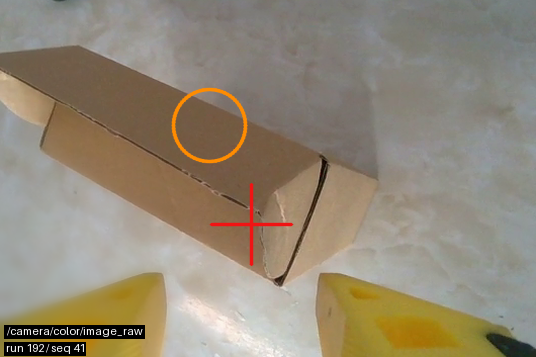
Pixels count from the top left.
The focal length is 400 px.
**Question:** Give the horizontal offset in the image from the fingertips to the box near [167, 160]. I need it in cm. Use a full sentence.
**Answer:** To be in line with the box near [167, 160], the fingertips should slide 2.3 cm to the left.

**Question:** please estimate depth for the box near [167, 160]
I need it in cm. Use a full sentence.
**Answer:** The camera sees the box near [167, 160] at a depth of 12.4 cm.

